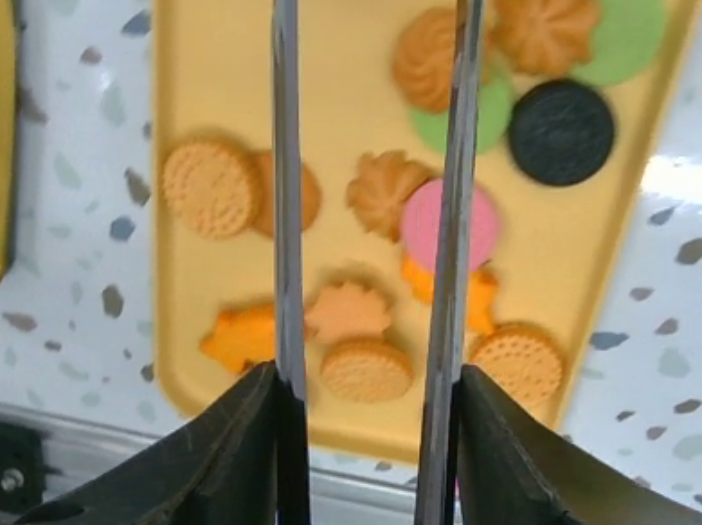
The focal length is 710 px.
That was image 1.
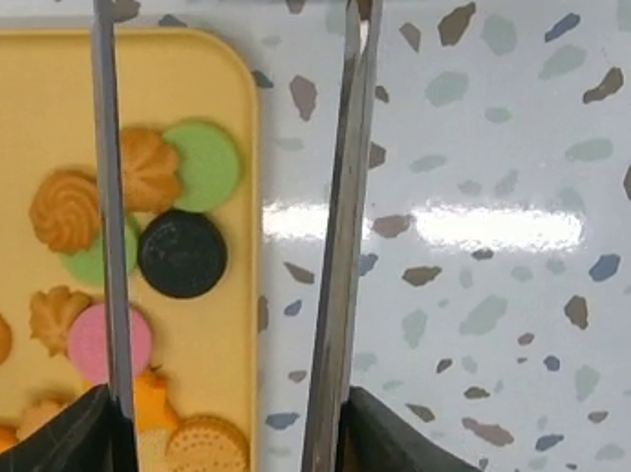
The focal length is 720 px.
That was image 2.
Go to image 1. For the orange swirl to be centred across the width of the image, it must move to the left.
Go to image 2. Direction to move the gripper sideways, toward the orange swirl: left.
